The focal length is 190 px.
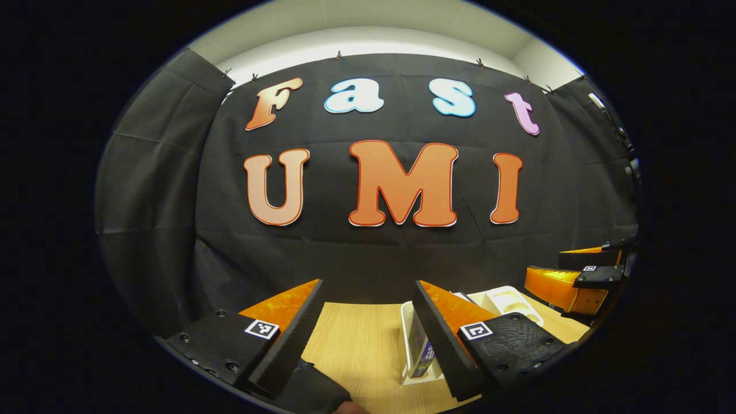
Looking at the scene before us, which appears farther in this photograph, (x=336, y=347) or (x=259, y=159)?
(x=259, y=159)

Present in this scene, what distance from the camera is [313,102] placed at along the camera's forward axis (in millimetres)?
609

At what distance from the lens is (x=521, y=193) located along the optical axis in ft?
1.721

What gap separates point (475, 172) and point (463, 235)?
277mm

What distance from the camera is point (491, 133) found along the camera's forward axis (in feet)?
1.725

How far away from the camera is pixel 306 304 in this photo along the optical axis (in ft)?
0.335

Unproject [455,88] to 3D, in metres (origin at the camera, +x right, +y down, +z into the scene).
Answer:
(0.374, -0.588, 0.538)

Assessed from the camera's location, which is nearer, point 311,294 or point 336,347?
point 311,294

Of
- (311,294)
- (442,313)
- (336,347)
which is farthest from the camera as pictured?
(336,347)

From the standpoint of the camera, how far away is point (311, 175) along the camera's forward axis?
63.9 centimetres

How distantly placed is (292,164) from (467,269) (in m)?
0.856

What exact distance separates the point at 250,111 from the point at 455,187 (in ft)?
3.293

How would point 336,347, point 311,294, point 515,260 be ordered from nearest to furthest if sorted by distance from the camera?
1. point 311,294
2. point 336,347
3. point 515,260

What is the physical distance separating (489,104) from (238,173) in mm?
1128

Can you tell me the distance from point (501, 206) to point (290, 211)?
81.0 cm

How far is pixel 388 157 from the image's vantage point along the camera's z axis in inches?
23.76

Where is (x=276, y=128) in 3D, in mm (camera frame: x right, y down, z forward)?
(-375, -395, 636)

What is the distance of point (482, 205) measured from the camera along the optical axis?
60.1 centimetres

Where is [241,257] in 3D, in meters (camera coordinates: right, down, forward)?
(-0.571, 0.240, 0.683)

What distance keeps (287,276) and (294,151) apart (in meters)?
0.588

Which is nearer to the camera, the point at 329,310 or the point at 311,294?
the point at 311,294

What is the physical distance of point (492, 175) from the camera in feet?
1.848

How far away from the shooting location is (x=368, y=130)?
1.969 feet
